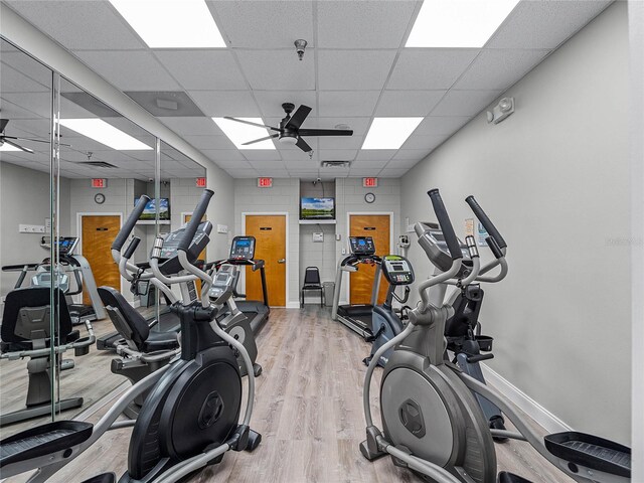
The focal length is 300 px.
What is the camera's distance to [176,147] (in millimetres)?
3957

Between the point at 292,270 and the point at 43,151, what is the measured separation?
4833 millimetres

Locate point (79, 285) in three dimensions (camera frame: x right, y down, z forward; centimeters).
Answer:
(-197, 36, 245)

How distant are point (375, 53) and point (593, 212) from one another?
5.94ft

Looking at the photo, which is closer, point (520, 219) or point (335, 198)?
point (520, 219)

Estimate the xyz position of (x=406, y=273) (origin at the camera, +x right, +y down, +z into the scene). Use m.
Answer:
(0.88, 0.33, 3.14)

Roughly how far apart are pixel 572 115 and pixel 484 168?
3.63 ft

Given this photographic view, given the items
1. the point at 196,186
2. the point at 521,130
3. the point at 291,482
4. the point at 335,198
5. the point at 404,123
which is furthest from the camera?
the point at 335,198

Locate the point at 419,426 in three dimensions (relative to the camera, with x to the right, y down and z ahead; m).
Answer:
(0.52, 0.98, 1.59)

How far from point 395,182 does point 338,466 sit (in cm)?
558

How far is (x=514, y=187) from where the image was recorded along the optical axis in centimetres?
264

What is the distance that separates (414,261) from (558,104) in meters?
3.49

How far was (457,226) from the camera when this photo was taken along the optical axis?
3752 millimetres

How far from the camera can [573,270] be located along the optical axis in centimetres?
202

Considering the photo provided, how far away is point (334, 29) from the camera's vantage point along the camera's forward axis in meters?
1.97

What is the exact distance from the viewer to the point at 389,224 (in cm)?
651

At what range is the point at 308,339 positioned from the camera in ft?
14.1

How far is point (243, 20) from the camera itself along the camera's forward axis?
1.89m

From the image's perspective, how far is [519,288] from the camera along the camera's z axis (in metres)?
2.57

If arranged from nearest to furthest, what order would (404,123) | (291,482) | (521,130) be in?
(291,482)
(521,130)
(404,123)

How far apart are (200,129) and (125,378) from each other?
9.28ft

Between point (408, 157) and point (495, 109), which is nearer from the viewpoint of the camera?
point (495, 109)
